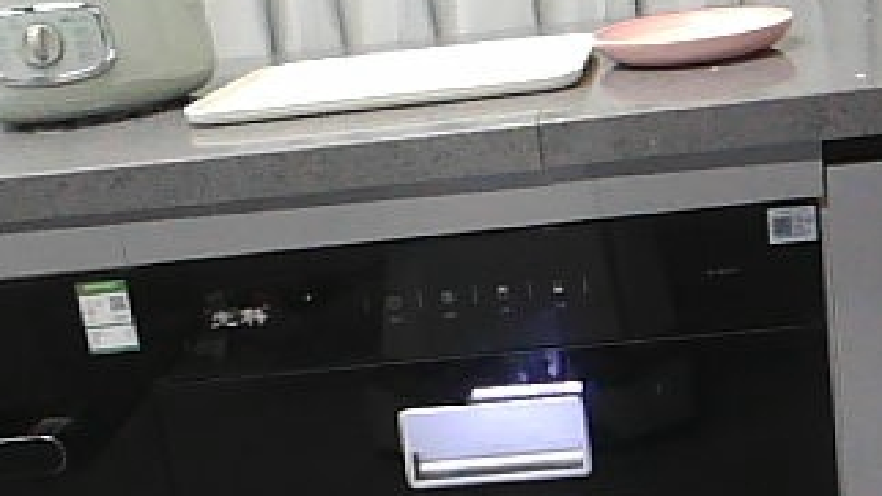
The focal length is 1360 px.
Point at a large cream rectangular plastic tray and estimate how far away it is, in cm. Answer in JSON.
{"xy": [499, 67], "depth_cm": 134.6}
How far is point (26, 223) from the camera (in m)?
1.16
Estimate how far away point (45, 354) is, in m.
1.20
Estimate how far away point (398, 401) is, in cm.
119.3
